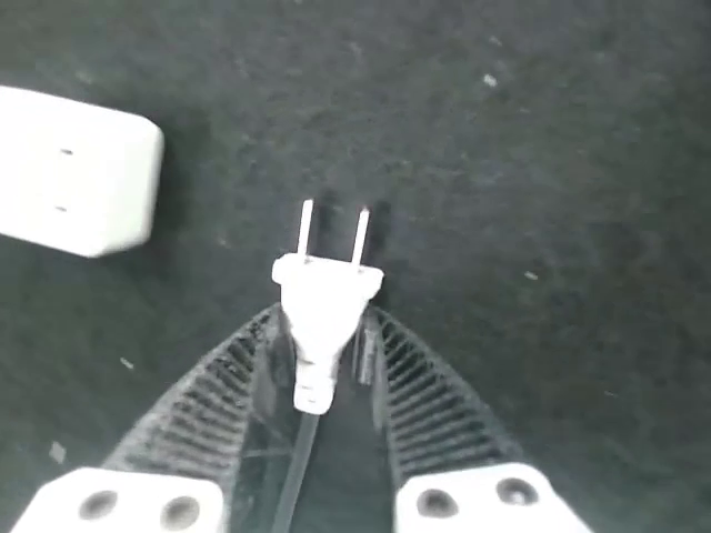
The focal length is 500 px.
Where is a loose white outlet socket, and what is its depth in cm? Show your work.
Position in the image: (72, 171)
Edge pixels: (61, 250), (85, 103)
Size in pixels = sqrt((85 - 61)**2 + (250 - 103)**2) = 149 px
Actual size ~ 3.0 cm
Distance = focal length * actual size / size in pixels = 500 * 3.0 / 149 = 10.1 cm
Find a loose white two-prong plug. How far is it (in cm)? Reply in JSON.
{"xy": [324, 291], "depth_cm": 11.1}
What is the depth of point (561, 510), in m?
0.075
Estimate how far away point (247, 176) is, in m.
0.117
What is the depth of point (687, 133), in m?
0.106
